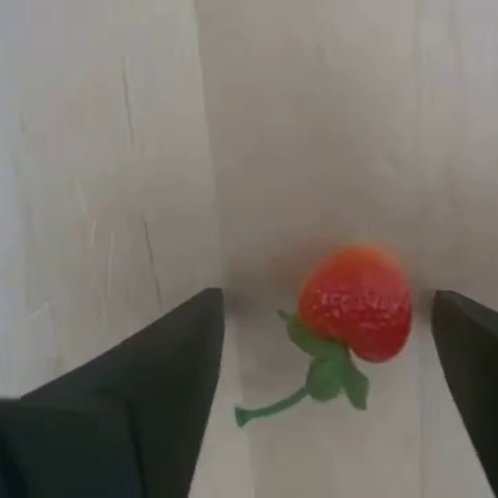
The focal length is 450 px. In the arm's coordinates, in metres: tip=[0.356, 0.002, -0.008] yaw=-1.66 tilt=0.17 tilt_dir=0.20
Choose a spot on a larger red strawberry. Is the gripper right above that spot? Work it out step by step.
Larger red strawberry: at (352, 318)
Spot straight below the gripper: (329, 325)
Offset right in the picture ≈ 0.003 m
Offset up in the picture ≈ 0.006 m
Picture right, in the arm's axes = (cos(yaw), sin(yaw)) = (cos(-1.66), sin(-1.66)) = (-0.089, -0.996)
Picture up, in the arm's axes = (-sin(yaw), cos(yaw)) = (0.996, -0.089)
Move = offset right × picture right + offset up × picture up = 0.003 × (-0.089, -0.996) + 0.006 × (0.996, -0.089) = (0.006, -0.004) m
New position = tip + move = (0.356, 0.002) + (0.006, -0.004) = (0.362, -0.002) m
Distance to move = √(0.006² + (-0.004)²) = 0.007 m
Lined up (within 0.02 m)? 0.007 < 0.02, so yes
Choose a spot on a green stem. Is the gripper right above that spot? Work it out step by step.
Green stem: at (245, 415)
Spot straight below the gripper: (329, 325)
Offset right in the picture ≈ -0.022 m
Offset up in the picture ≈ -0.028 m
Picture right, in the arm's axes = (cos(yaw), sin(yaw)) = (cos(-1.66), sin(-1.66)) = (-0.089, -0.996)
Picture up, in the arm's axes = (-sin(yaw), cos(yaw)) = (0.996, -0.089)
Move = offset right × picture right + offset up × picture up = -0.022 × (-0.089, -0.996) + (-0.028) × (0.996, -0.089) = (-0.026, 0.024) m
New position = tip + move = (0.356, 0.002) + (-0.026, 0.024) = (0.330, 0.026) m
Distance to move = √((-0.026)² + 0.024²) = 0.035 m
Lined up (within 0.02 m)? 0.035 ≥ 0.02, so no
